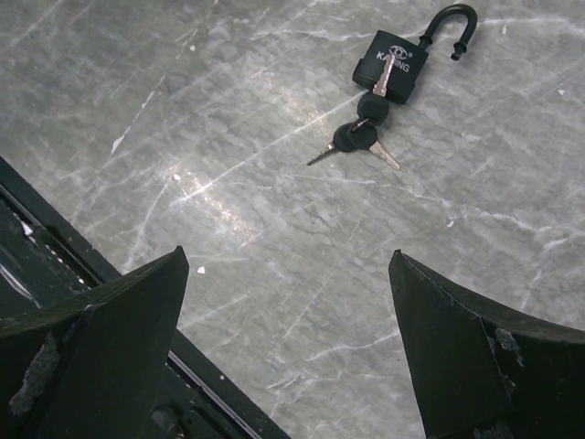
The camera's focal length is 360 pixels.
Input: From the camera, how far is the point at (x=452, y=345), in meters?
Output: approx. 0.09 meters
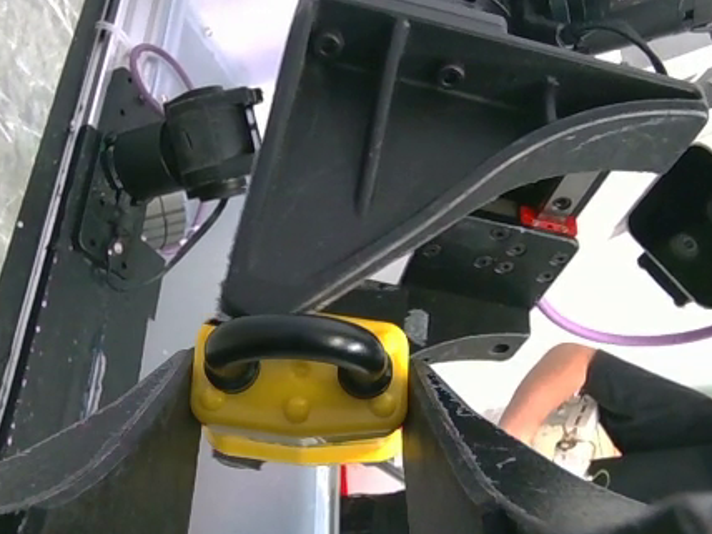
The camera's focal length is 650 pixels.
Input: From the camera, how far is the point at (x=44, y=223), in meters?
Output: approx. 0.50 meters
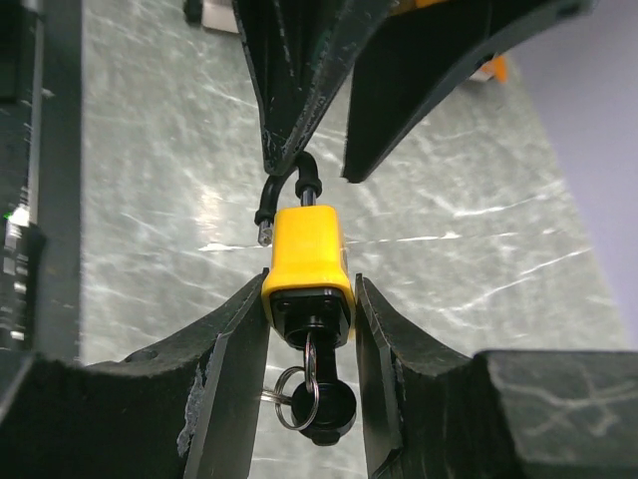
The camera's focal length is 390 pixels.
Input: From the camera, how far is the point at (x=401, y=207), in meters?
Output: approx. 0.50 meters
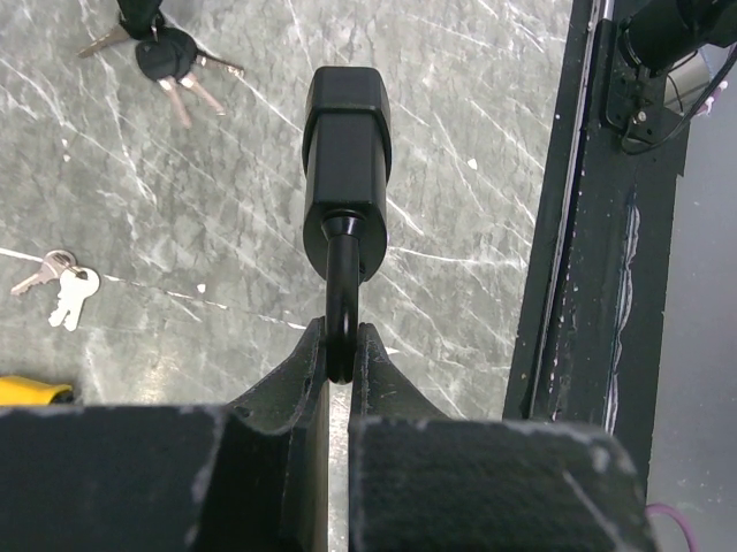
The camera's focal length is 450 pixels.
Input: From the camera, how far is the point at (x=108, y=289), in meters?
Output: approx. 0.29 meters
